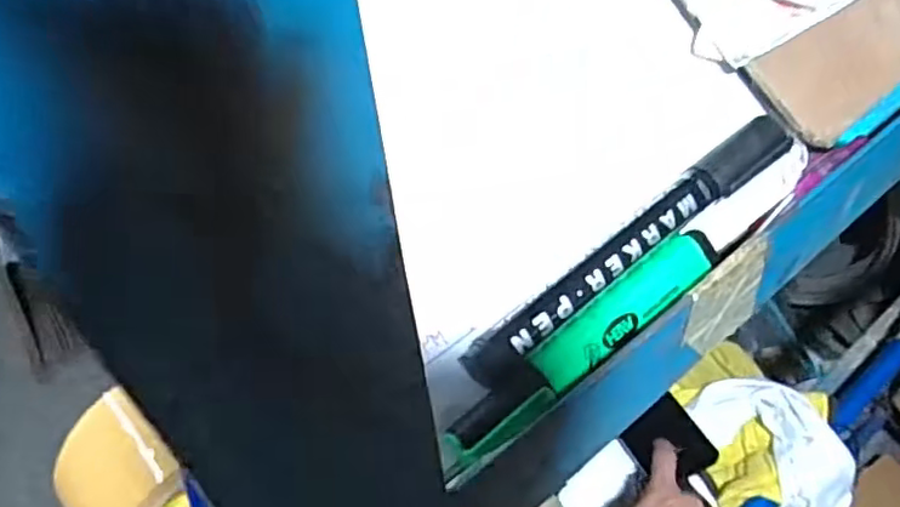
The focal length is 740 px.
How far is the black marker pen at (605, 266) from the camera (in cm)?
24.7
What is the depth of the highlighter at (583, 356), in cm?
23.4
